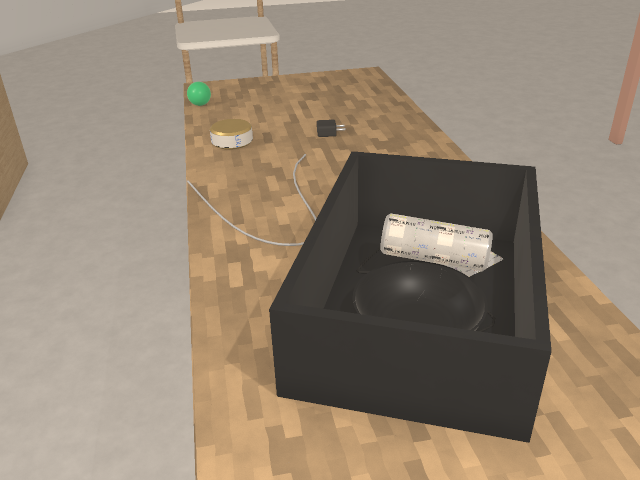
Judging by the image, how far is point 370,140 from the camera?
122.7cm

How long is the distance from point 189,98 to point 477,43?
3217 millimetres

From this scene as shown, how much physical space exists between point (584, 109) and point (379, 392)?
2.85m

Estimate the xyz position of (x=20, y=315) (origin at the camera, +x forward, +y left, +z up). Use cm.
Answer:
(175.1, 87.0, -21.9)

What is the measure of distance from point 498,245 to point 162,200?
5.550 feet

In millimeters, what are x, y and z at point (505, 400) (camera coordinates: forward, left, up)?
(569, -175, -151)

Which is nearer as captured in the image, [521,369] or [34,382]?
[521,369]

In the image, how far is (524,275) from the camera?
69.2 centimetres

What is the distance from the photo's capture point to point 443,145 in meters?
1.20

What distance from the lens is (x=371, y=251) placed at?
877mm

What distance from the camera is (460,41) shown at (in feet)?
13.71

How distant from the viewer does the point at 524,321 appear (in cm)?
64.0

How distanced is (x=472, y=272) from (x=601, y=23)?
14.649ft

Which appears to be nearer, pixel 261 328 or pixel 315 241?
pixel 315 241

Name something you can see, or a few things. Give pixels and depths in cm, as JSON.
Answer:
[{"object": "can", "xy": [231, 133], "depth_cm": 118.9}]

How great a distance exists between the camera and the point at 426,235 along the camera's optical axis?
747 mm

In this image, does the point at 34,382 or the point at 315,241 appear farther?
the point at 34,382

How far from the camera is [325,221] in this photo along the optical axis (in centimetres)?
72.3
